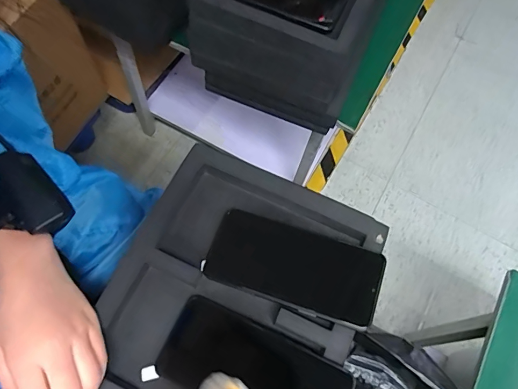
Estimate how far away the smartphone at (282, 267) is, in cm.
39.1
